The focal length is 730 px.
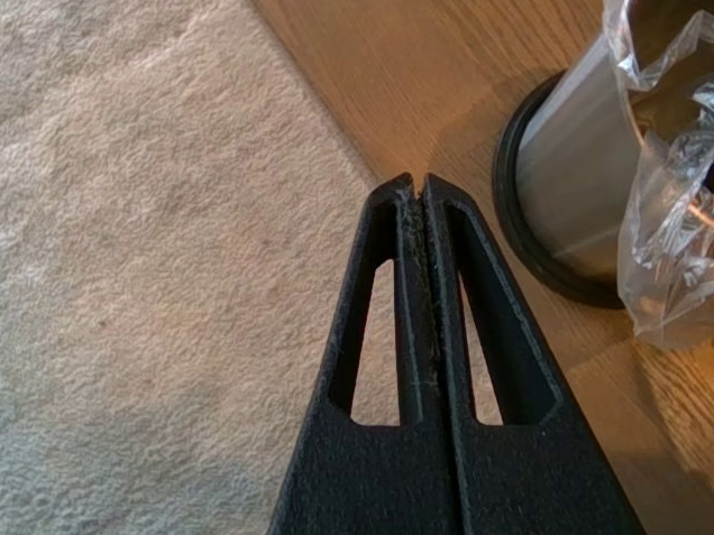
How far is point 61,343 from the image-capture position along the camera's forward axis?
26.45 inches

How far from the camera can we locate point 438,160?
688 mm

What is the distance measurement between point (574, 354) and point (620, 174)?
0.944 ft

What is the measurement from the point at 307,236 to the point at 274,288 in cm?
5.7

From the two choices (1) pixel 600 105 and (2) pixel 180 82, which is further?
(2) pixel 180 82

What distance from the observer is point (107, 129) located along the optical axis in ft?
2.268

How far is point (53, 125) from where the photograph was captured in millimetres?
692

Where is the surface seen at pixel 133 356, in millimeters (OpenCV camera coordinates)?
(-205, 82, 670)

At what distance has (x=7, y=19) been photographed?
70.4cm

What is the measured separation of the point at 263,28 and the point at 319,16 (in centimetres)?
5.6

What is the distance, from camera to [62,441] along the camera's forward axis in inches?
26.12

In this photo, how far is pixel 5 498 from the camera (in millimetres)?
659

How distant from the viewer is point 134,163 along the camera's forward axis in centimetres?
68.8

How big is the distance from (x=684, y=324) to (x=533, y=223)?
304mm

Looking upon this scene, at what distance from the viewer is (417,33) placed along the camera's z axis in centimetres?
70.4

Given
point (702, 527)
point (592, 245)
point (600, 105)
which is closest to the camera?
point (600, 105)

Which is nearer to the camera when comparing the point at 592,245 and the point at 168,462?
the point at 592,245

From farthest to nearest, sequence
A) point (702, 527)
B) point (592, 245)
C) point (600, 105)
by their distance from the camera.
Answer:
point (702, 527) > point (592, 245) > point (600, 105)

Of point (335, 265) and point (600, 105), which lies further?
point (335, 265)

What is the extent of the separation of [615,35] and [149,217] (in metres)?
0.458

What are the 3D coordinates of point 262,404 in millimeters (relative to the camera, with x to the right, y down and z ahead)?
(-86, 124, 665)

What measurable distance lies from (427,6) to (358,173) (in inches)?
7.18

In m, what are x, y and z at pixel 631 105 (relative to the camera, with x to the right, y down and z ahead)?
(0.145, -0.085, 0.383)
